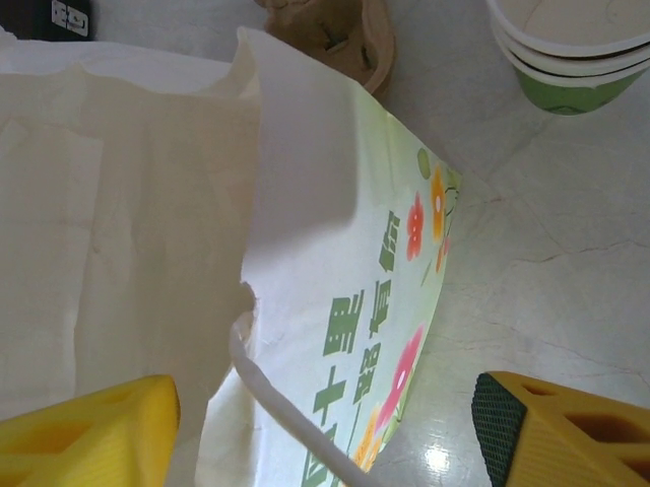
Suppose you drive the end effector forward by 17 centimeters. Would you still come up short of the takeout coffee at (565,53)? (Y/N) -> N
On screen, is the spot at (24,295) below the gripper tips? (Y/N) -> N
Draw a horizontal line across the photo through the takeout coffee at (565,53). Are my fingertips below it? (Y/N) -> Y
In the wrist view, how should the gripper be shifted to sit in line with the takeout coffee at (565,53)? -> 9.1 centimeters right / 7.2 centimeters up
